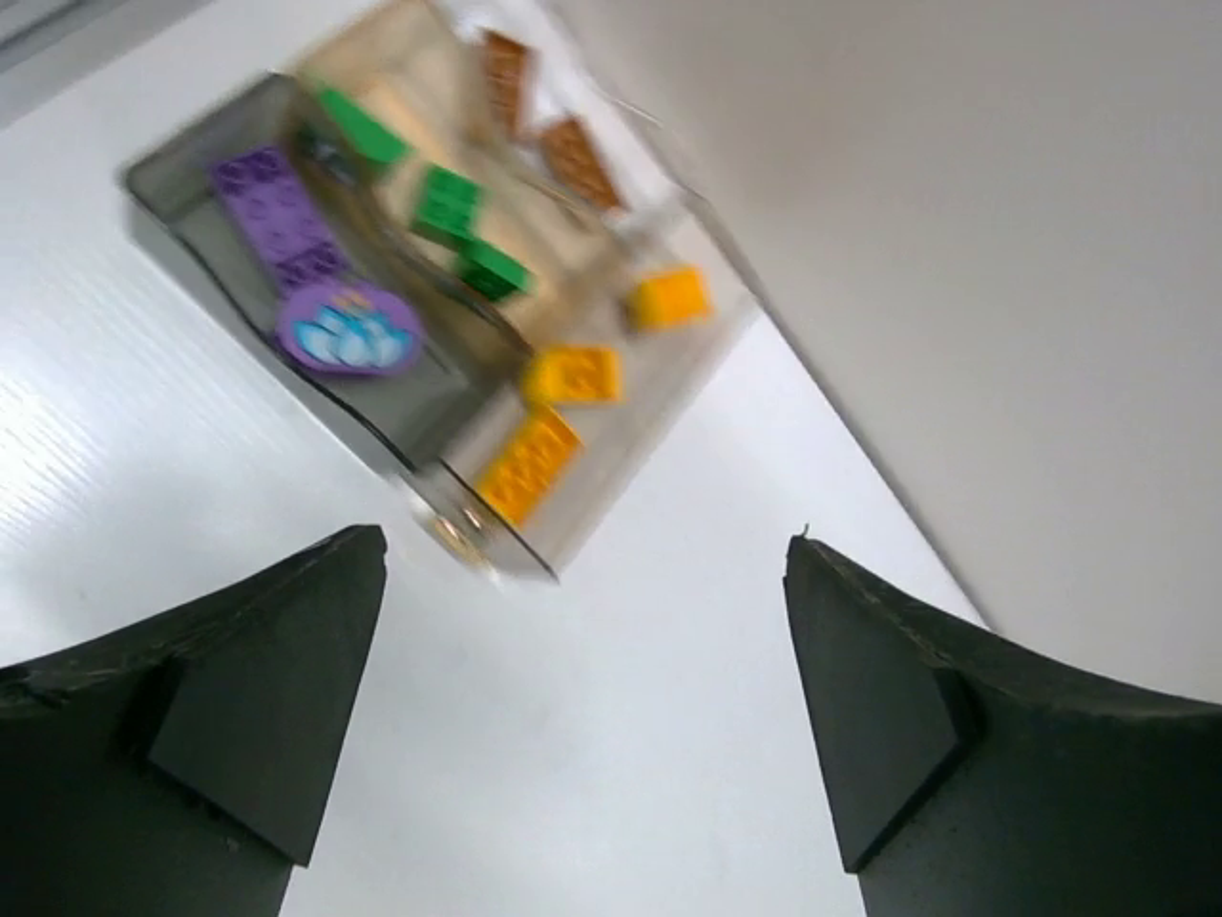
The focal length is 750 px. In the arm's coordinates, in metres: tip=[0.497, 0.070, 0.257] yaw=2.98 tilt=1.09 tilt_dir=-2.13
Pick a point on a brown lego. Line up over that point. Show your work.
Brown lego: at (566, 144)
Spot straight below the gripper: (283, 531)
Error right in the image ≈ 0.144 m
Error up in the image ≈ 0.226 m
Image right, in the arm's axes = (cos(yaw), sin(yaw)) = (cos(2.98), sin(2.98)) = (-0.987, 0.161)
Image up, in the arm's axes = (-sin(yaw), cos(yaw)) = (-0.161, -0.987)
Move = error right × image right + error up × image up = 0.144 × (-0.987, 0.161) + 0.226 × (-0.161, -0.987) = (-0.179, -0.200) m
Target = tip + move = (0.497, 0.070) + (-0.179, -0.200) = (0.318, -0.130) m
Length of the move = √((-0.179)² + (-0.200)²) = 0.268 m
Lined up to begin with (within 0.02 m)? 0.268 ≥ 0.02, so no
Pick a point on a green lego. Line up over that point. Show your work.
Green lego: at (485, 268)
Spot straight below the gripper: (283, 531)
Error right in the image ≈ 0.077 m
Error up in the image ≈ 0.127 m
Image right, in the arm's axes = (cos(yaw), sin(yaw)) = (cos(2.98), sin(2.98)) = (-0.987, 0.161)
Image up, in the arm's axes = (-sin(yaw), cos(yaw)) = (-0.161, -0.987)
Move = error right × image right + error up × image up = 0.077 × (-0.987, 0.161) + 0.127 × (-0.161, -0.987) = (-0.096, -0.113) m
Target = tip + move = (0.497, 0.070) + (-0.096, -0.113) = (0.401, -0.043) m
Length of the move = √((-0.096)² + (-0.113)²) = 0.148 m
Lined up to begin with (within 0.02 m)? 0.148 ≥ 0.02, so no
